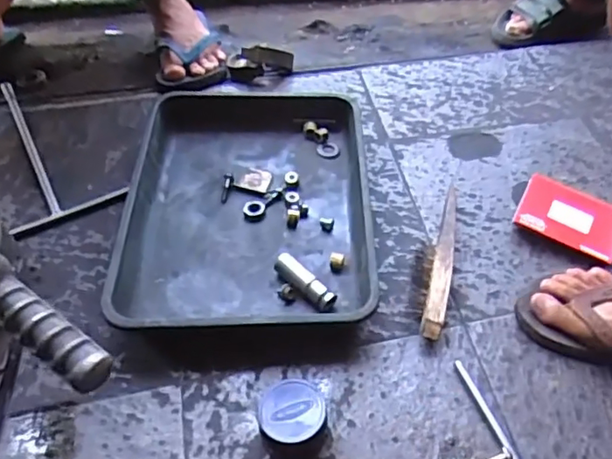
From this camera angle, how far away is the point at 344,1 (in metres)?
1.12

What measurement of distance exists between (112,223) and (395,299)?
34.8 cm

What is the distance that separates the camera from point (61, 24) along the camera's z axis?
1.09m

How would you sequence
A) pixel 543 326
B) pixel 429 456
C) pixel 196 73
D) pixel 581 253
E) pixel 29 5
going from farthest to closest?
pixel 29 5, pixel 196 73, pixel 581 253, pixel 543 326, pixel 429 456

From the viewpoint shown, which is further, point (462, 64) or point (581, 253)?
point (462, 64)

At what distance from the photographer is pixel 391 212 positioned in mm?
705

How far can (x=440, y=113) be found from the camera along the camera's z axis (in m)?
0.83

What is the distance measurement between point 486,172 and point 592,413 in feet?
1.08

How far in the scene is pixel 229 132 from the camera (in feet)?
2.59

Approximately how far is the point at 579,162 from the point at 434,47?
349 millimetres

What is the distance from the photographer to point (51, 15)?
3.570ft

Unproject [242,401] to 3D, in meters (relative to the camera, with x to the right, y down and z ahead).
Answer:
(-0.060, 0.167, 0.566)

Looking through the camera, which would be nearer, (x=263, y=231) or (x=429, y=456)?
(x=429, y=456)

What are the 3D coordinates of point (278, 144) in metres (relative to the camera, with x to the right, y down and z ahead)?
(-0.036, -0.116, 0.784)

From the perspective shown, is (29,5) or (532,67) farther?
(29,5)

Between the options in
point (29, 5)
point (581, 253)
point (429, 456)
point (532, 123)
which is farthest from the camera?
point (29, 5)

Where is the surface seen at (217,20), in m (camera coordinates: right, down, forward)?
(-0.160, -0.382, 1.060)

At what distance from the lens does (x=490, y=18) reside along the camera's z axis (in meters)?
1.09

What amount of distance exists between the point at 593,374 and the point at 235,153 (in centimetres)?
50.5

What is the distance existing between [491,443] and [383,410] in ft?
0.35

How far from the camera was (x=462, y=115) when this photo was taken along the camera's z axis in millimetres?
818

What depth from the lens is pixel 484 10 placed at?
1.12 metres

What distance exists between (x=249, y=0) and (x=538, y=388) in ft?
2.94
